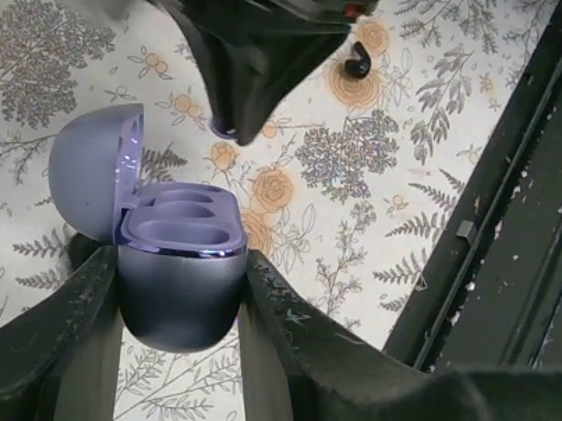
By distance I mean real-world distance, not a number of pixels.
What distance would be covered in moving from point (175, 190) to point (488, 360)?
342 millimetres

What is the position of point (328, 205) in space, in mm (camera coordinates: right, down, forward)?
(30, -4, 413)

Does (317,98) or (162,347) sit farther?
(317,98)

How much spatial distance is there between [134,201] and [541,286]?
1.287 ft

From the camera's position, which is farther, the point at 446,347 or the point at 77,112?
the point at 446,347

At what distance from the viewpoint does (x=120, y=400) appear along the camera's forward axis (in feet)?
1.11

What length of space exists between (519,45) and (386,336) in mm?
264

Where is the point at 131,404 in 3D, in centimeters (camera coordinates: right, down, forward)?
(-8.6, 11.2, 34.0)

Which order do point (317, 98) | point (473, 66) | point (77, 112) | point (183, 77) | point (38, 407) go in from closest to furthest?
point (38, 407) → point (77, 112) → point (183, 77) → point (317, 98) → point (473, 66)

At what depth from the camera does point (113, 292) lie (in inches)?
4.94

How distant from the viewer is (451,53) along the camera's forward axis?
1.571 ft

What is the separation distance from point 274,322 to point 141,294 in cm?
3.2

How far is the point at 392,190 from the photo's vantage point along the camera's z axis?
43.2 centimetres

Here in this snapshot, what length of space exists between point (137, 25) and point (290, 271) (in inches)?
7.68

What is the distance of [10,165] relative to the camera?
13.64 inches

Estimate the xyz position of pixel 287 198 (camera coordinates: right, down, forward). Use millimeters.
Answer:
(3, -8, 404)

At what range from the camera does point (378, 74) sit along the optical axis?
0.45 m

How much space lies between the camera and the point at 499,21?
1.651 ft

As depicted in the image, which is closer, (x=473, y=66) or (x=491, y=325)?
(x=491, y=325)

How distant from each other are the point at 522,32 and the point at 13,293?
1.421ft

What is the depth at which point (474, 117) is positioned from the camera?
0.47 meters

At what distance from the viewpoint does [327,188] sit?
0.41 meters

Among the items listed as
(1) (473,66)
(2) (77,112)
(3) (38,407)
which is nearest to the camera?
(3) (38,407)
